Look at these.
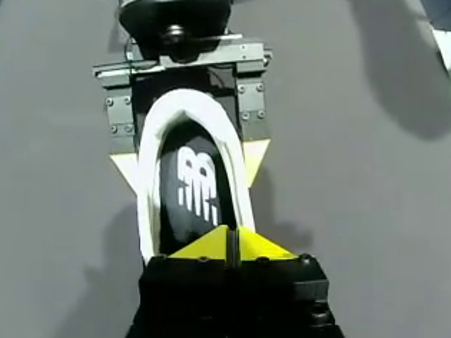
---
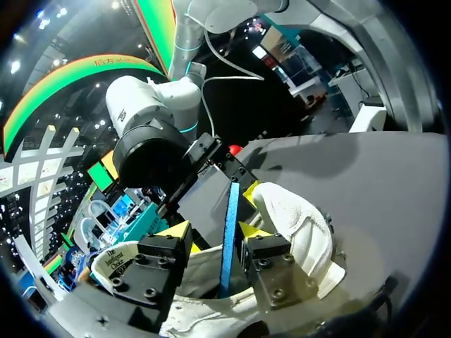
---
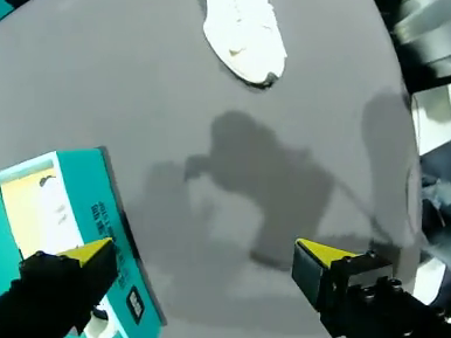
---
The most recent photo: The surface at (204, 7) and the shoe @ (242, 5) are 10.7 centimeters apart.
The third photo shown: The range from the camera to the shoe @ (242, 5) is 29.6 centimeters.
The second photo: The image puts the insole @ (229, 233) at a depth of 9.7 centimeters.
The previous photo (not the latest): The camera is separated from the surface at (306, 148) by 34.3 centimeters.
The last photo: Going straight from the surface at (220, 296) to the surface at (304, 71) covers 43.7 centimeters.
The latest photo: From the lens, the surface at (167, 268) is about 41.3 centimeters away.
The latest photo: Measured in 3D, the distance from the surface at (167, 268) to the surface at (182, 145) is 22.2 centimeters.
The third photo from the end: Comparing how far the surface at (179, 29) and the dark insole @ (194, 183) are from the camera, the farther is the dark insole @ (194, 183).
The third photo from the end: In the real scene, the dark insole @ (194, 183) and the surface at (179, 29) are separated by 11.4 centimeters, point to point.
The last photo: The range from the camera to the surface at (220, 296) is 42.7 centimeters.
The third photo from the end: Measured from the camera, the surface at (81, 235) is 26.0 centimeters away.
